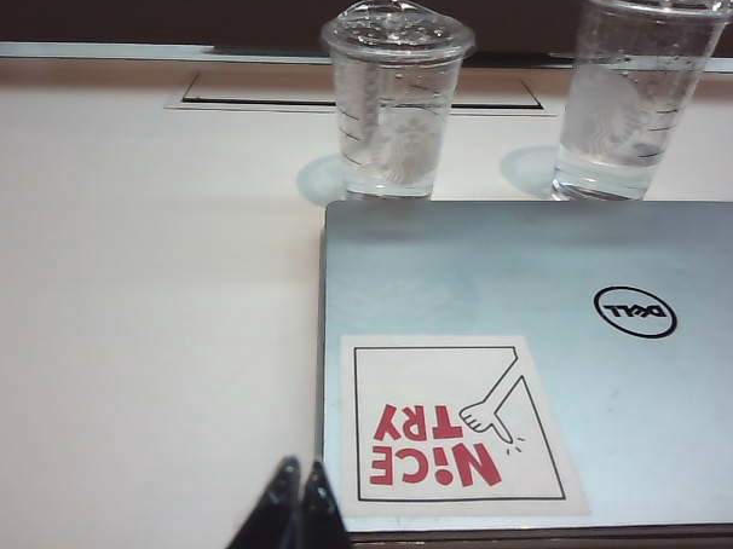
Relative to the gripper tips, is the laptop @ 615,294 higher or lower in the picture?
Higher.
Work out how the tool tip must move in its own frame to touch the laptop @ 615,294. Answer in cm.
14.9 centimetres to the right; 8.4 centimetres down; 19.3 centimetres forward.
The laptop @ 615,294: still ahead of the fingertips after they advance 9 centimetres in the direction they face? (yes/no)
Yes.
